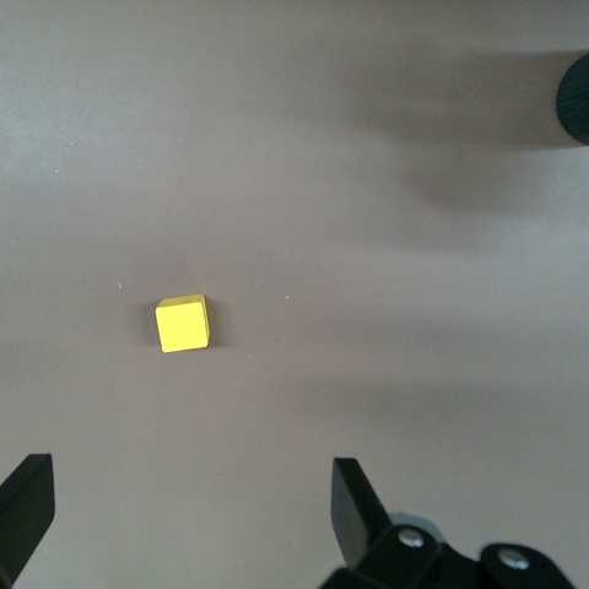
How far do the fingertips need to slide left or right to match up with the yellow block? Tell me briefly.
My estimate is 0.034m to the left.

Project the fingertip-to-yellow block vector onto the approach axis: how long is it? Tell me briefly.
I'd say 0.338m.

